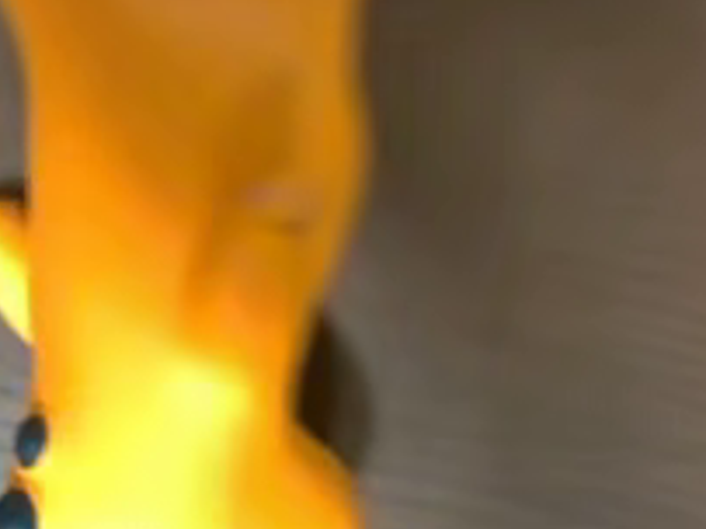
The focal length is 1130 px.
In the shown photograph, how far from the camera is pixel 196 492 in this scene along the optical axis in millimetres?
181

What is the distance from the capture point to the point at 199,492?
18.1cm

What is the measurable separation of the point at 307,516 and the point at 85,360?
0.158 ft

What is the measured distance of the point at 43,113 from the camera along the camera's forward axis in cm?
18.8

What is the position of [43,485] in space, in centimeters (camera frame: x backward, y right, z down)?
(-18.2, -5.2, 3.7)

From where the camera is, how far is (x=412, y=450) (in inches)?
9.82

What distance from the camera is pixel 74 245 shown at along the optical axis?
0.185 metres

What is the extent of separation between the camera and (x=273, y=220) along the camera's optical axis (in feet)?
0.588

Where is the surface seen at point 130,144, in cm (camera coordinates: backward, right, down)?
(-18.1, -3.6, -1.9)

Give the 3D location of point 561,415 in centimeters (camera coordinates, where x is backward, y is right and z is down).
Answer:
(-25.2, 4.2, 3.2)

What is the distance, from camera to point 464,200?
249mm

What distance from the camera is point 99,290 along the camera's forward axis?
18.2cm

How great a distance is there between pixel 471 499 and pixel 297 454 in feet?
0.215

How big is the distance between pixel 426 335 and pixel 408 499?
3.6cm

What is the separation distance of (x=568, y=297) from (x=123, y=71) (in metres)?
0.113

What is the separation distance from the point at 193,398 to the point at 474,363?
3.43 inches

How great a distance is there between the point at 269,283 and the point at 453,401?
0.270ft

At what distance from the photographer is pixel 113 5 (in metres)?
0.184
